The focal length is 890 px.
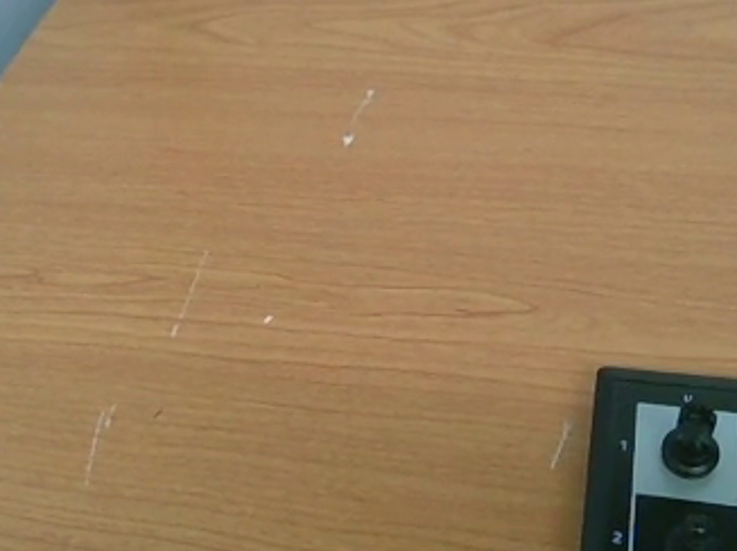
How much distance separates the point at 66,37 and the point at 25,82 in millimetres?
41

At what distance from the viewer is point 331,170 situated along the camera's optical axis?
41.3 centimetres

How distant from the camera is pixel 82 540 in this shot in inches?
12.52

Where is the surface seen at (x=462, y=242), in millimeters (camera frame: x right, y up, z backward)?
(39, 14, -373)

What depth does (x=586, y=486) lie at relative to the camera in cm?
28.7

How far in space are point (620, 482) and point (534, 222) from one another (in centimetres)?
12.8

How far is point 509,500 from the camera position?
300 mm

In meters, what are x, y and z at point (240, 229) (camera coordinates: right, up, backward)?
(-0.058, 0.021, -0.400)

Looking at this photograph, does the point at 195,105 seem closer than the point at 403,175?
No

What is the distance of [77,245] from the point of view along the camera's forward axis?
0.413 m

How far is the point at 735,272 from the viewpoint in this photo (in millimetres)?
341

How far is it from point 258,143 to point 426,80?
89mm

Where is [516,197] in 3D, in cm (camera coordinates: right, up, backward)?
(6.4, 3.4, -38.3)

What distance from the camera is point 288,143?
0.431 m

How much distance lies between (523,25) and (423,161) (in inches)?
4.14

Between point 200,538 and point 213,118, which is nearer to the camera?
point 200,538

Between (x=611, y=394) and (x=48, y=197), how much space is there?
288 millimetres

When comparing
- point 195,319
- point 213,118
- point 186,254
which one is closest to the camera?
point 195,319

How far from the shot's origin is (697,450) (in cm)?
27.1

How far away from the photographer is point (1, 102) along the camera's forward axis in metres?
0.495

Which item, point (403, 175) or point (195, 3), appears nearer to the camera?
point (403, 175)

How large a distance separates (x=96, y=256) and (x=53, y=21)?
0.677 feet

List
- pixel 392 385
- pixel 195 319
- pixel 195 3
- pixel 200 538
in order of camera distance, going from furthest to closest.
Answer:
pixel 195 3 → pixel 195 319 → pixel 392 385 → pixel 200 538
